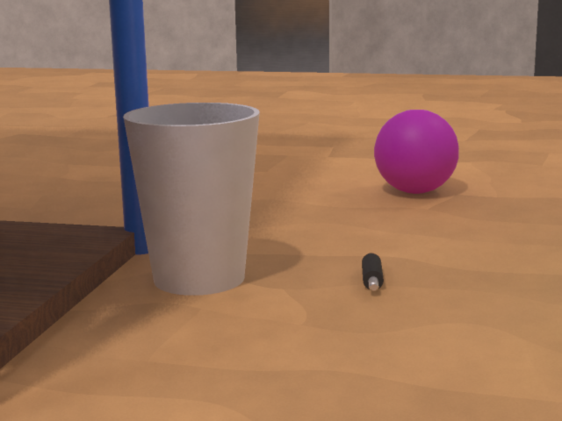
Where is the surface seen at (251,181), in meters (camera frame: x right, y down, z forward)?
(-0.017, -0.016, 0.537)

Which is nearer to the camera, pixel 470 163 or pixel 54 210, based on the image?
pixel 54 210

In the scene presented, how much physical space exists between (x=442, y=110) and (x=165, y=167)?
0.663 meters

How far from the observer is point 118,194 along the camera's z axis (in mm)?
759

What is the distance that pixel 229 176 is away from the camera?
516 mm

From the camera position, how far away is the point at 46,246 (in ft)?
1.902

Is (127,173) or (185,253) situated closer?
(185,253)

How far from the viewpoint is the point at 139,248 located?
0.607m

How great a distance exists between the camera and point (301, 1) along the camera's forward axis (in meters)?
2.195

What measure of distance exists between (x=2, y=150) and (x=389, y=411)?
25.33 inches

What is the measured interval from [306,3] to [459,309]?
177.1 centimetres

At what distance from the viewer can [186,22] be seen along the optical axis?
3135 mm

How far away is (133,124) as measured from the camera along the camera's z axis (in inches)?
20.12

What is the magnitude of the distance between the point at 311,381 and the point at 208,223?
5.09 inches

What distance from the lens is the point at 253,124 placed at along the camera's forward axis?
52.1 cm

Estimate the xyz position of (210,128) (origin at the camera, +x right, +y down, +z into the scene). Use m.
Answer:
(-0.038, -0.044, 0.499)

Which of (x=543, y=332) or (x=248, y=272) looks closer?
(x=543, y=332)
